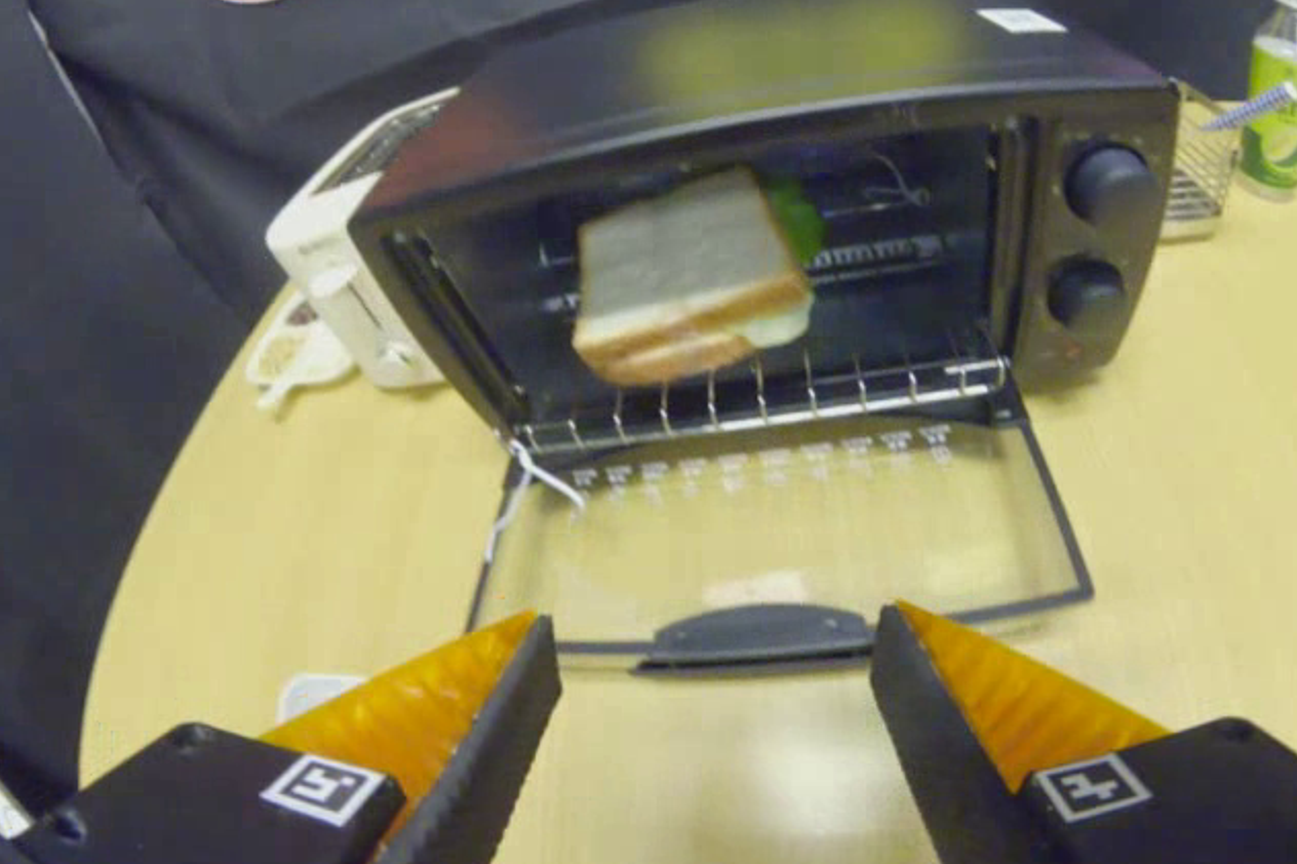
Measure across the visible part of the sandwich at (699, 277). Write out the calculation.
Physical size ~ 10.2 cm
Edge pixels: (576, 326), (794, 241)
Apparent size = sqrt((794 - 576)**2 + (326 - 241)**2) = 234 px
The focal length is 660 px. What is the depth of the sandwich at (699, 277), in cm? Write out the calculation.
Depth = focal length * physical size / apparent size = 660 * 10.2 / 234 = 28.8 cm
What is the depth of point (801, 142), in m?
0.208
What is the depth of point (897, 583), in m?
0.259
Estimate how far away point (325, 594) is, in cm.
30.0
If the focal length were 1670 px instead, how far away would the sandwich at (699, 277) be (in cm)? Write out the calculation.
Depth = focal length * physical size / apparent size = 1670 * 10.2 / 234 = 72.8 cm
